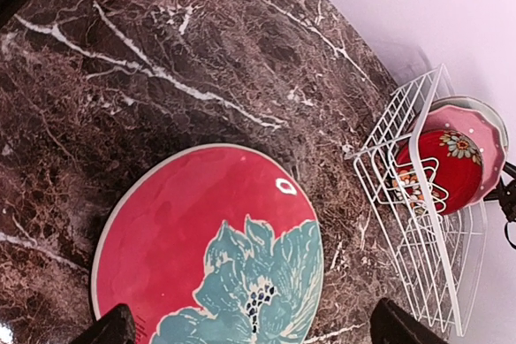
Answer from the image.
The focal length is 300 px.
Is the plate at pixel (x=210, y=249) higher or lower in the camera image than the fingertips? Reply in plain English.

In the camera image, the plate at pixel (x=210, y=249) appears higher than the fingertips.

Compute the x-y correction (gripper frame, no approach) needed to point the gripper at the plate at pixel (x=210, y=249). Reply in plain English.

Aligning the claw with the plate at pixel (x=210, y=249) in gripper coordinates takes 3.2 cm left and 7.2 cm down.

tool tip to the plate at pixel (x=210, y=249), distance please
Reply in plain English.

The fingertips are 14.4 cm from the plate at pixel (x=210, y=249).

